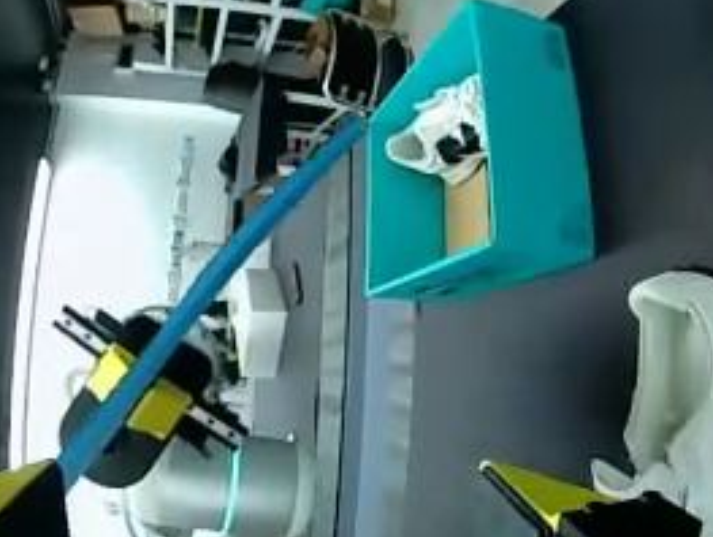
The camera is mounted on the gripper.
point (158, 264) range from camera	4.77 metres
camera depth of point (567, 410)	0.61 metres
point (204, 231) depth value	4.81 metres
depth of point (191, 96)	4.95 metres
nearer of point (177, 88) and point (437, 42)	point (437, 42)
